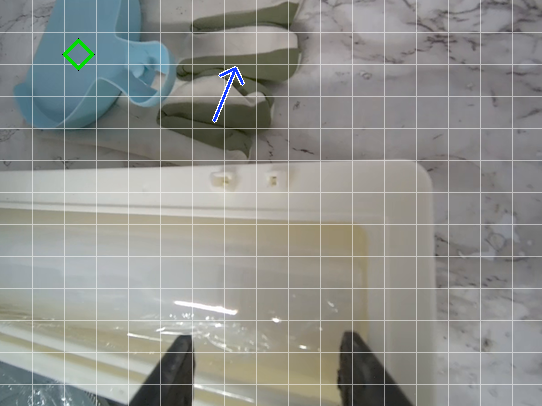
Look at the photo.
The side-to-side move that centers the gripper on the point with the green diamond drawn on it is 16 centimeters left.
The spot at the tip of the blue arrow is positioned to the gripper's left.
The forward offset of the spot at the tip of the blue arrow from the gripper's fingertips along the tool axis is 15 centimeters.
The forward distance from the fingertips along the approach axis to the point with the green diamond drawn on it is 22 centimeters.
